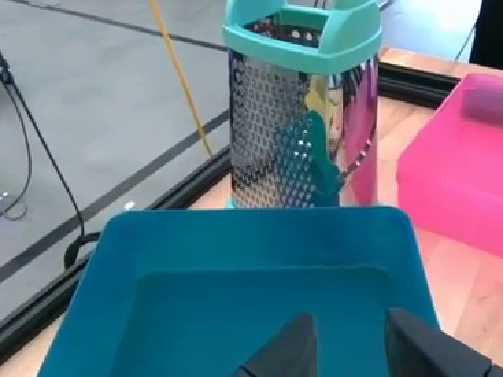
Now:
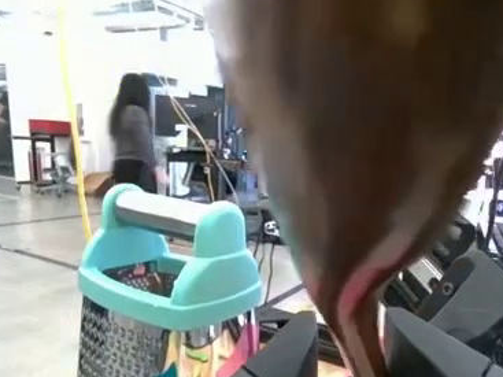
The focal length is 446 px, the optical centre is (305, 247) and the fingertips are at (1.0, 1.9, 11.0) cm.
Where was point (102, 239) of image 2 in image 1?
out of view
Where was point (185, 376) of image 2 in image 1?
[325, 115]
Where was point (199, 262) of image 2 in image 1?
[342, 14]
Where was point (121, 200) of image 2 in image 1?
out of view
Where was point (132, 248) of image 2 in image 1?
[261, 2]
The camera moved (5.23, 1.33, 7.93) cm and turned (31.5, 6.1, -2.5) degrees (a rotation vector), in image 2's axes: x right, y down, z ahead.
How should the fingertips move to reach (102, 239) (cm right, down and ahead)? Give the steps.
Match in image 1: out of view, so can't triangulate
Estimated depth ~ 30.3 cm
Right of the camera = (x - centre x) * depth / focal length = (102 - 305) * 30.3 / 446 = -13.8 cm
Down from the camera = (y - centre y) * depth / focal length = (239 - 247) * 30.3 / 446 = -0.5 cm
Offset = (right, down, depth) - fingertips = (-13.8, -0.5, 30.3) - (1.0, 1.9, 11.0) = (-14.8, -2.4, 19.3) cm
Is that point where the fingertips would close? no
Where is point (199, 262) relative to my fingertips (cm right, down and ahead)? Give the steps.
Match in image 1: (342, 14)
Lens distortion: small
Without the rotation = (342, 14) rotated by (-31.5, -6.1, 2.5) degrees = (296, 279)
Shift in x = 296 - 199 = 97 px
Pixels from centre = 296 - 305 = -9 px
Depth = (focal length * move right - pixels from centre * move ahead) / shift = (446 * 5.23 - (-9) * 7.93) / 97 = (2332.58 - (-71.37)) / 97 = 2403.95 / 97 = 24.8 cm
Right of the camera = (x - centre x) * depth / focal length = (199 - 305) * 24.8 / 446 = -5.9 cm
Down from the camera = (y - centre y) * depth / focal length = (262 - 247) * 24.8 / 446 = 0.8 cm
Offset = (right, down, depth) - fingertips = (-5.9, 0.8, 24.8) - (1.0, 1.9, 11.0) = (-6.9, -1.1, 13.8) cm
Is that point where the fingertips would close? no
